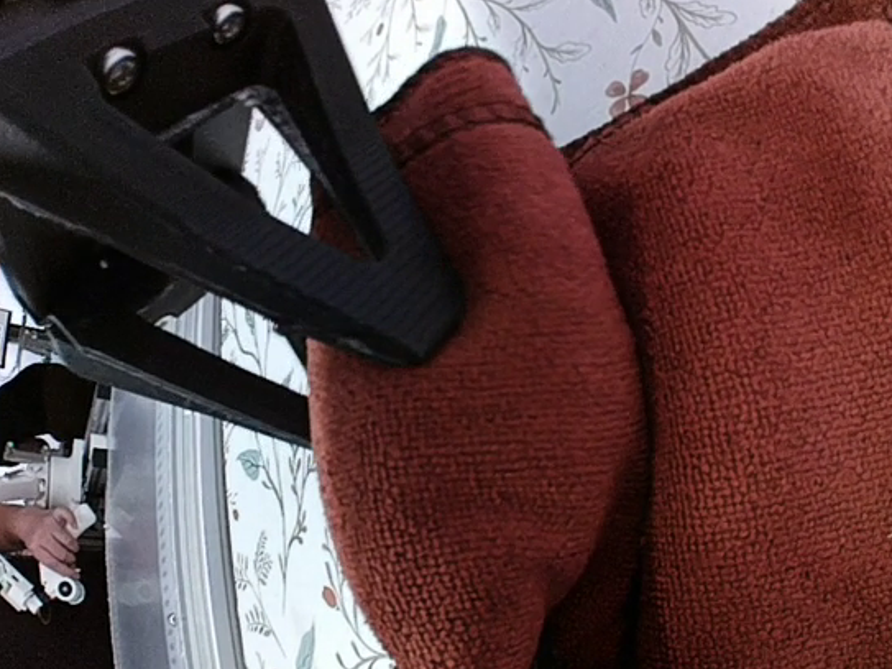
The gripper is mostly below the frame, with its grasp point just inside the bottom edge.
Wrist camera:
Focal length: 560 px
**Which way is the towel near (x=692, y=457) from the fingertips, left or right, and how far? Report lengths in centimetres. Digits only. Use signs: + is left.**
-3.2

